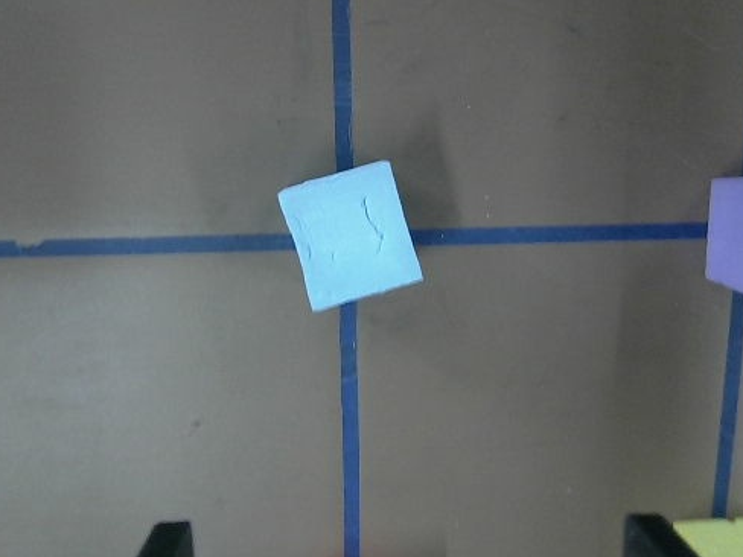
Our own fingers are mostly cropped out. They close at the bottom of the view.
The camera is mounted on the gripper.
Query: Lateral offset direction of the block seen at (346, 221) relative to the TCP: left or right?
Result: left
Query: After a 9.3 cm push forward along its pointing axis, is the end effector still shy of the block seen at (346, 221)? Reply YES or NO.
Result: YES
